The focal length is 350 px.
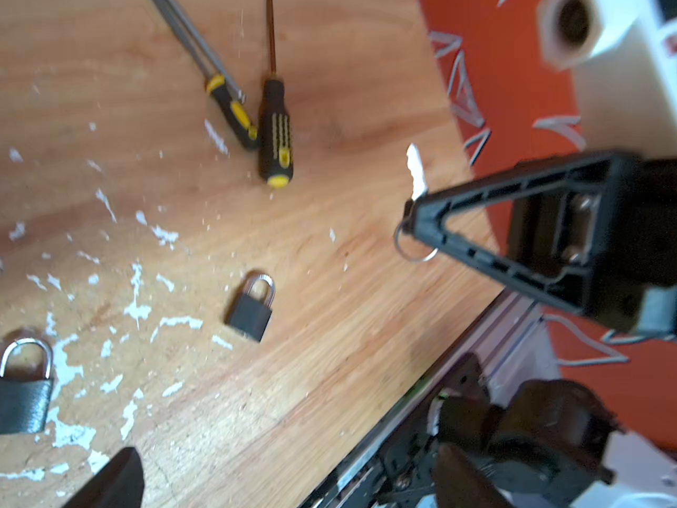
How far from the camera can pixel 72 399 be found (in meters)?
0.200

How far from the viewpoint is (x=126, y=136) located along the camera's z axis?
242 mm

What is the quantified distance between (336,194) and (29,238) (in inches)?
10.36

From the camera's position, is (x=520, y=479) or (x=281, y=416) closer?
(x=281, y=416)

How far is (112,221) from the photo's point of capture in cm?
22.8

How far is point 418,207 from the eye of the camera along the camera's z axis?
0.559ft

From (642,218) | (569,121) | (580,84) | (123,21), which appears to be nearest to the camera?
(642,218)

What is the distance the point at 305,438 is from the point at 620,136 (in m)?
0.284

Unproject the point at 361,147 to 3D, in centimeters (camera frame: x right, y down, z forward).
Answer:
(2.3, -11.0, 40.8)

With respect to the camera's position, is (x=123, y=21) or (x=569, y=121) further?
(x=569, y=121)

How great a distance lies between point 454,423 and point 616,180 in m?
0.295

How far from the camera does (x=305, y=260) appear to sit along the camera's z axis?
33.4 centimetres

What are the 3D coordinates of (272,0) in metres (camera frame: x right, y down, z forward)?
(-0.067, -0.230, 0.344)

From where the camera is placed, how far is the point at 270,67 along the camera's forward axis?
0.337 meters

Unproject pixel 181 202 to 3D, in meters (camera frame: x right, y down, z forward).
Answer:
(-0.123, -0.038, 0.262)

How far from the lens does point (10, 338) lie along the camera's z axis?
0.600 ft

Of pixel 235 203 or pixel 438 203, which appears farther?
pixel 235 203

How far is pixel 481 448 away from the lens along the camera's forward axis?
356 mm

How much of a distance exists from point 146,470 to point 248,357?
0.102m

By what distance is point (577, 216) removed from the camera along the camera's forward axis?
0.566 ft

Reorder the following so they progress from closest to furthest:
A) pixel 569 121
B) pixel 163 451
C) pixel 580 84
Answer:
pixel 580 84 < pixel 163 451 < pixel 569 121

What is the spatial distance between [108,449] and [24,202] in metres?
0.157

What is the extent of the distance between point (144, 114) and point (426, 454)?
0.412m
